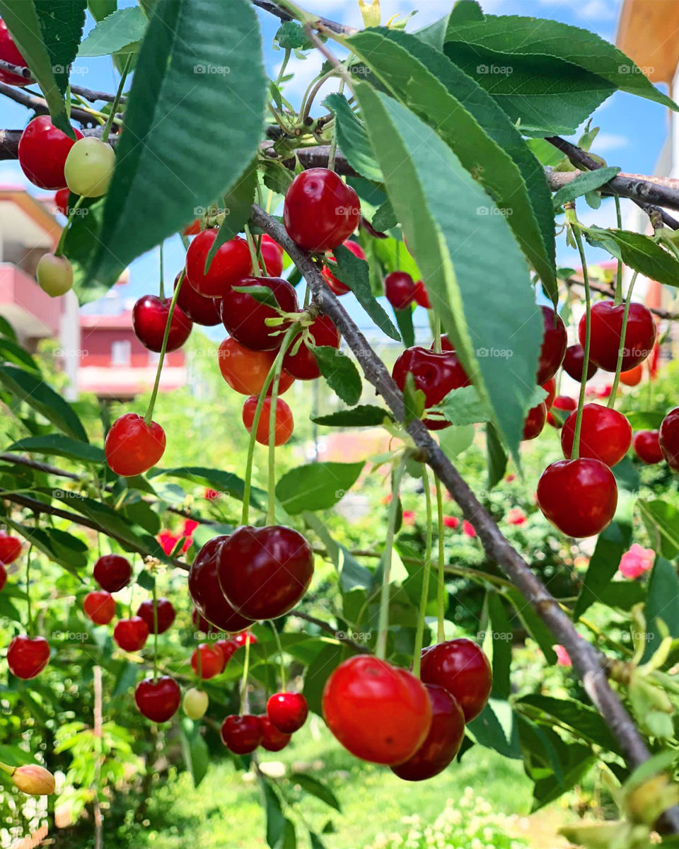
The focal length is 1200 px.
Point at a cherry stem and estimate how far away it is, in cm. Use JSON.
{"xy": [424, 576], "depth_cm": 25.9}
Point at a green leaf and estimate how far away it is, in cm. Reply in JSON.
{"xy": [461, 259], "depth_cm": 20.2}
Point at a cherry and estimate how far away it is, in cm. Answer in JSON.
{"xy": [377, 709], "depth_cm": 23.2}
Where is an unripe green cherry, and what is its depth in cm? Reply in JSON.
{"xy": [89, 166], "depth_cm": 29.3}
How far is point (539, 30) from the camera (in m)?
0.297
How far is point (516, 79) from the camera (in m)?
0.316
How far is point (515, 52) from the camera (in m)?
0.301
